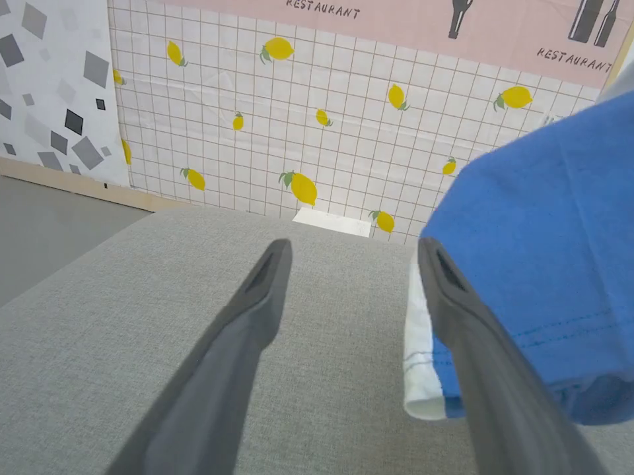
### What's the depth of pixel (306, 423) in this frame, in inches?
8.4 in.

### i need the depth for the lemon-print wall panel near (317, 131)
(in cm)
86.2 cm.

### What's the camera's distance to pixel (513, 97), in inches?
Depth: 28.3 in.

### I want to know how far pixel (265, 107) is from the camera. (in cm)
86.0 cm from the camera.

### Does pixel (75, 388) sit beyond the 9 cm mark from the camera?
yes

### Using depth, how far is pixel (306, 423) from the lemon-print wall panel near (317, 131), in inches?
Roughly 30.2 in.

